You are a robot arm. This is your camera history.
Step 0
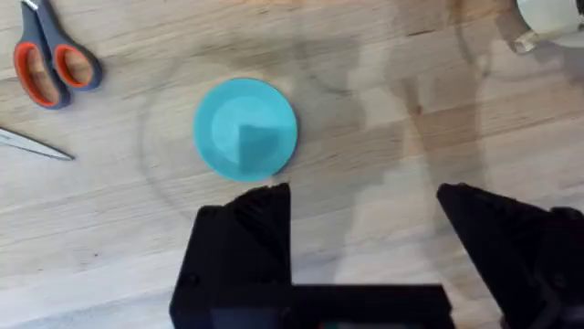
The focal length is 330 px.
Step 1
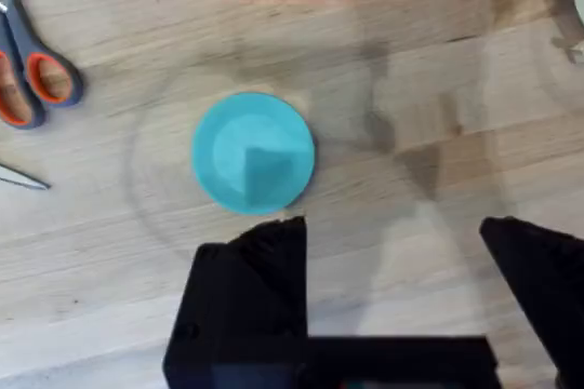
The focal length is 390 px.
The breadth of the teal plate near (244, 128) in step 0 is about 114 mm.
